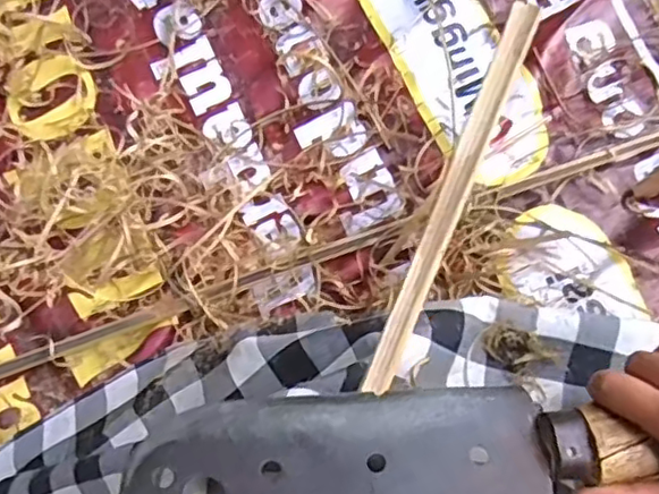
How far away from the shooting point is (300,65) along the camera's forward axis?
0.648 m

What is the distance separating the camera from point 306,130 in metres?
0.630

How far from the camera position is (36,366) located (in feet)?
1.919

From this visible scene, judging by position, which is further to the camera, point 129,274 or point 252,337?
point 129,274

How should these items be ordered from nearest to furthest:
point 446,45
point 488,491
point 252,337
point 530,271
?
point 488,491
point 252,337
point 530,271
point 446,45

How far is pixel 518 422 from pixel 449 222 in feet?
0.371

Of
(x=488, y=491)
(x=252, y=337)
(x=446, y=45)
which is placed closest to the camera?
(x=488, y=491)

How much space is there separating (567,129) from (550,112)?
21mm

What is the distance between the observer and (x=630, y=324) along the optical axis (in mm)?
502

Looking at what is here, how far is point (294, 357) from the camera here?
467mm

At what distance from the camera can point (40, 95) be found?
0.645m

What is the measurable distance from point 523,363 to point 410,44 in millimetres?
311

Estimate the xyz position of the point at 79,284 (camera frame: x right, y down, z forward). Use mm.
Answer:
(-209, 33, 587)

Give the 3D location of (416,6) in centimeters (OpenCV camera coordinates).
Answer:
(8.0, -22.0, 65.2)

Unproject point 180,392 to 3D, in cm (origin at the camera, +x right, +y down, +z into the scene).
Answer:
(-11.1, 10.9, 51.7)

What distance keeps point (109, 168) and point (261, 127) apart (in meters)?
0.137

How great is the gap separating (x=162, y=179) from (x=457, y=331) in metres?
0.294

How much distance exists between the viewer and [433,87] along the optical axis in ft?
2.056

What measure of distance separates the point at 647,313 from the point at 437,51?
287mm

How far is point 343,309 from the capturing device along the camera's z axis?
0.574m

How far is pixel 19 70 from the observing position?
0.642m

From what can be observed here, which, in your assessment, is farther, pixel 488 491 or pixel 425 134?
pixel 425 134
